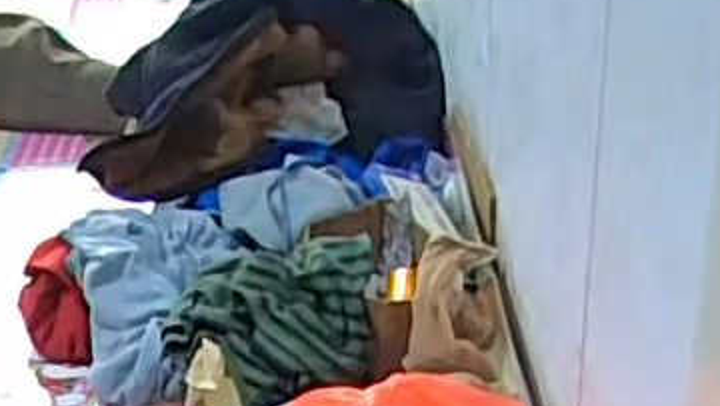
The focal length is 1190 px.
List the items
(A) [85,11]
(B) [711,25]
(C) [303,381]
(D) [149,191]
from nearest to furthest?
(B) [711,25], (C) [303,381], (D) [149,191], (A) [85,11]

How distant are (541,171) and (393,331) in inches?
8.12

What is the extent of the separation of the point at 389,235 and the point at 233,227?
18.1cm

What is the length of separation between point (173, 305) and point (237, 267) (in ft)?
0.25

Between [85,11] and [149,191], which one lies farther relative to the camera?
[85,11]

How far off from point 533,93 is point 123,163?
1.875ft

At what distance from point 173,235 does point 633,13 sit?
0.66 metres

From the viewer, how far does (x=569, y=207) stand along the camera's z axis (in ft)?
2.96

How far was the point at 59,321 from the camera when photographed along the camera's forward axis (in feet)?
3.93

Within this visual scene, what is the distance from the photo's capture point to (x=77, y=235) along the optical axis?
1.27m

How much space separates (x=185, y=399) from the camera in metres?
1.14

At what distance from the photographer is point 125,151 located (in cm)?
141.3

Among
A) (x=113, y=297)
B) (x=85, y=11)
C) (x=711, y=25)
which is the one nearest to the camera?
(x=711, y=25)

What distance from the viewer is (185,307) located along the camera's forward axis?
1.14 meters

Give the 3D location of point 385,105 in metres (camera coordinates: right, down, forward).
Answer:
(0.030, -0.120, 1.472)

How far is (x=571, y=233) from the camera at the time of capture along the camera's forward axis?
0.88 metres

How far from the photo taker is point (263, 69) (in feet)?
5.08

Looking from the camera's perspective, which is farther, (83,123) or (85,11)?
(85,11)

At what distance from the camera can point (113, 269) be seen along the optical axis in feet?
3.99

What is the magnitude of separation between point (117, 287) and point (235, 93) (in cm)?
36.3

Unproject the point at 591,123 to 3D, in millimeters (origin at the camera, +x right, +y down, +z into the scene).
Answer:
(158, -55, 845)

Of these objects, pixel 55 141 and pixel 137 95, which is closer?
pixel 137 95

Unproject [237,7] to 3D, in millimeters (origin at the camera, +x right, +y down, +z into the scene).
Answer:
(-157, -249, 1511)
